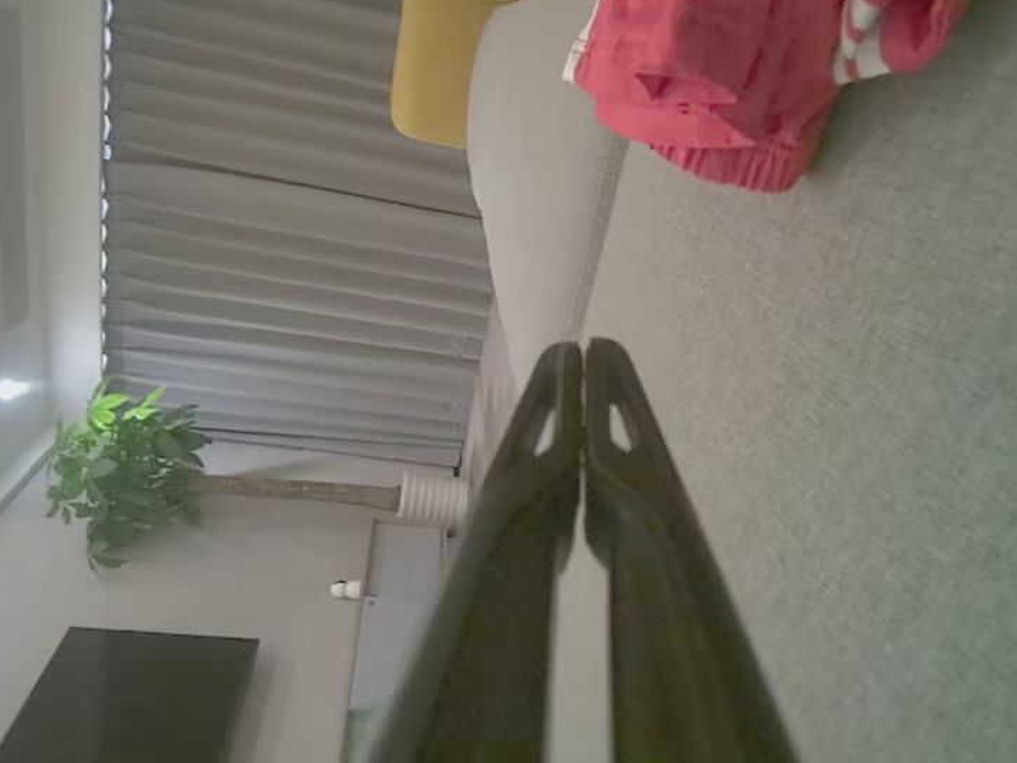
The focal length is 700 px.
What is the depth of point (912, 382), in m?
0.16
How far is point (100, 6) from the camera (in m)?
3.22
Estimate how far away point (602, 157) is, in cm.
65.5
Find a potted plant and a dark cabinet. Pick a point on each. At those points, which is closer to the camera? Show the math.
Potted plant: pixel (120, 465), depth ≈ 329.6 cm
Dark cabinet: pixel (120, 691), depth ≈ 255.3 cm
Comparison: 255.3 < 329.6
Answer: dark cabinet
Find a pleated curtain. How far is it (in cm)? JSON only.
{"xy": [290, 165], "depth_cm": 373.4}
